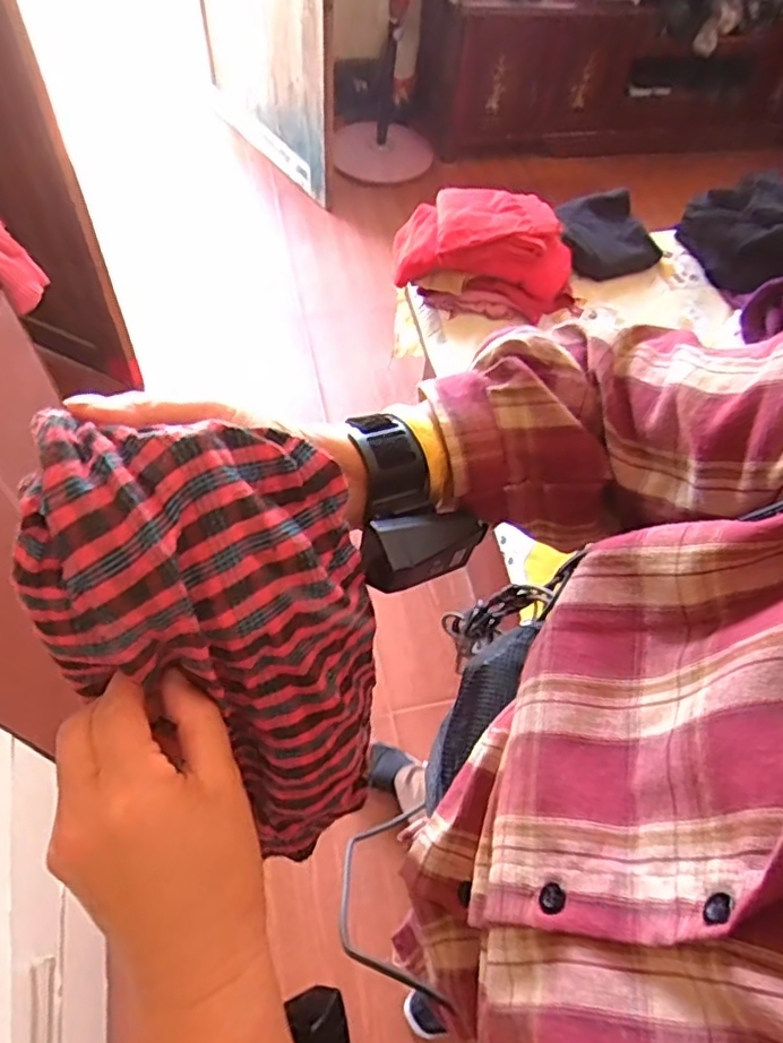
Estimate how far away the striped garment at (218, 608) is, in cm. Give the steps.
Edges: (263, 431), (266, 857)
True size ~ 19.8 cm
Apparent size = sqrt((266 - 263)**2 + (857 - 431)**2) = 426 px
Focal length ~ 670 px
Distance from the camera = focal length * true size / apparent size = 670 * 19.8 / 426 = 31.1 cm
